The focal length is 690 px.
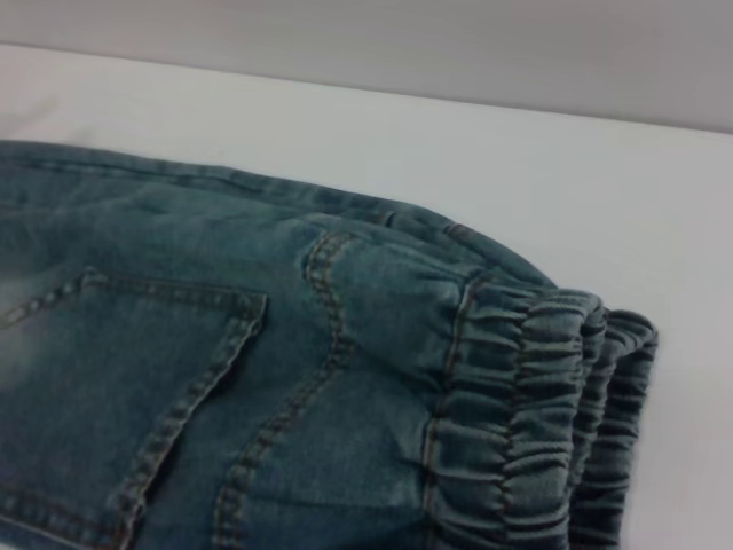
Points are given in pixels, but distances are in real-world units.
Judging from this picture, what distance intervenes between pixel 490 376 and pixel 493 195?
130 millimetres

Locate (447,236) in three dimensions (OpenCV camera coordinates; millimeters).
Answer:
(33, -18, 308)

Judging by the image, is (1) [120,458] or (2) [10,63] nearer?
(1) [120,458]

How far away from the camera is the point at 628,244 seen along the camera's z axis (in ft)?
0.983

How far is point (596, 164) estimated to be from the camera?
1.076ft

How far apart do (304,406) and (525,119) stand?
0.637 feet

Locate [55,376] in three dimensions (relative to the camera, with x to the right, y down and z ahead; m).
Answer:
(-0.130, 0.041, 0.285)

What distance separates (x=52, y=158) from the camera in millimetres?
412

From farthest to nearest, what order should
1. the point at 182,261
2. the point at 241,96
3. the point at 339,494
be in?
the point at 241,96 > the point at 182,261 > the point at 339,494

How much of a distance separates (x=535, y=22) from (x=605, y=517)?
0.213 m

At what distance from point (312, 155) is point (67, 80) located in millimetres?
216

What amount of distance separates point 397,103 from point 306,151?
58mm

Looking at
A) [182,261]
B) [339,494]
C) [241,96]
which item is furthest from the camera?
[241,96]

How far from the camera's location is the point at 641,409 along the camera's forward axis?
254mm

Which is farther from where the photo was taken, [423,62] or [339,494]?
[423,62]

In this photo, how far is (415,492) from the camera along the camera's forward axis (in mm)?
219

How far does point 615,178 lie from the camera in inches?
12.64

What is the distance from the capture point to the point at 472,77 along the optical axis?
0.362 meters

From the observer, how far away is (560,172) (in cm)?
33.0

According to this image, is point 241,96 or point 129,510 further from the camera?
point 241,96

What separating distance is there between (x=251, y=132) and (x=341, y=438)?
226mm

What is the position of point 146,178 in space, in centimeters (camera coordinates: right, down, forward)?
(-12.5, -5.4, 38.2)

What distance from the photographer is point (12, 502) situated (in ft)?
0.815
